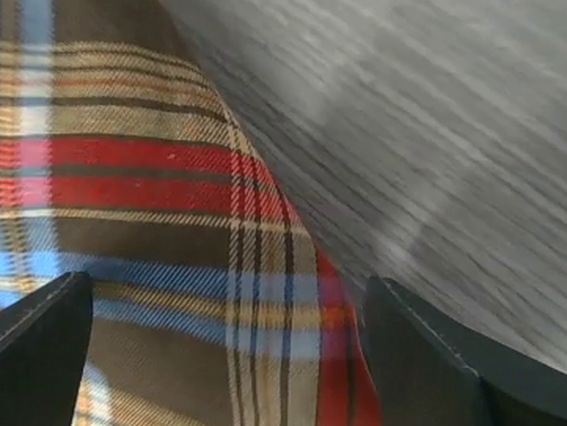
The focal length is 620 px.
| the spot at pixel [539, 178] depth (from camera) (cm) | 16.2 |
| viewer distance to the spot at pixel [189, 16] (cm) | 18.2 |
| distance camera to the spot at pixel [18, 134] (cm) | 15.6 |
